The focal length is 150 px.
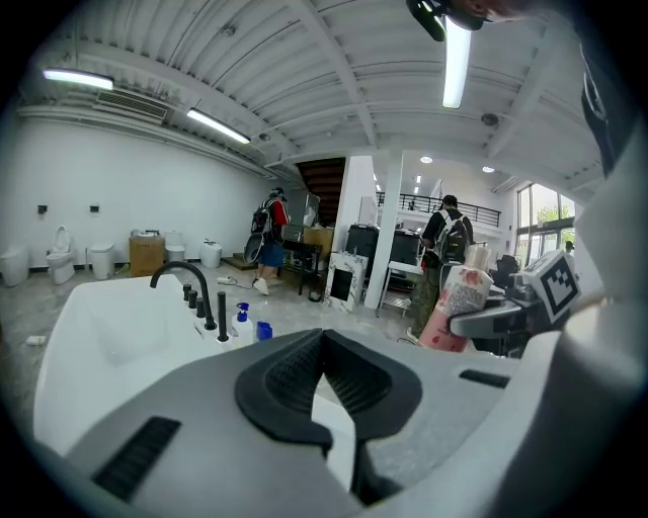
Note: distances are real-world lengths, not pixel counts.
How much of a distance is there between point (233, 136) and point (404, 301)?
3.960 metres

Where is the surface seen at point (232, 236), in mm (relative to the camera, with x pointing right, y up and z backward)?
(-2508, 588, -3821)

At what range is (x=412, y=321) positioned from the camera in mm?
2072

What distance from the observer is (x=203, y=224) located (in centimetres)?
302.5

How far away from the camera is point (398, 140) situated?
81.65 inches

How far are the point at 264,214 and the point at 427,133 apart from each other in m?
2.898

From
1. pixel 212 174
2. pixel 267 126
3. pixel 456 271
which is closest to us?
pixel 456 271

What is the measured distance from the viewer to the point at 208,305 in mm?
517

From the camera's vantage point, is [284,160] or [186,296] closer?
[186,296]

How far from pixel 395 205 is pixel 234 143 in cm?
373.3

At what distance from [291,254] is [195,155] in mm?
3128

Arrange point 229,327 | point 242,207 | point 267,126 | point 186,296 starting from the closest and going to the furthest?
point 186,296 → point 229,327 → point 267,126 → point 242,207

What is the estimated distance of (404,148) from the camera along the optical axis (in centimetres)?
205.1

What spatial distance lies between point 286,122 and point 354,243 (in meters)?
2.375

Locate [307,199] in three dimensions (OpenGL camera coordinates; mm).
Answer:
(-371, 1323, -3349)

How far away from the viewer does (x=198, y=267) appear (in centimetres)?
281.1

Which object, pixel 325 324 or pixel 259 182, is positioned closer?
pixel 325 324

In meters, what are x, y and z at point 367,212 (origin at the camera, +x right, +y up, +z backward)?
(1.150, 1.182, -3.864)

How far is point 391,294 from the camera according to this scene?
7.932 ft

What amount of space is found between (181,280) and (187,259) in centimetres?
117.5

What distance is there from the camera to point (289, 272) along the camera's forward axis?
3249mm

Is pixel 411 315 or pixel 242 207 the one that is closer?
pixel 411 315

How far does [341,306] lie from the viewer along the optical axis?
2.187 metres
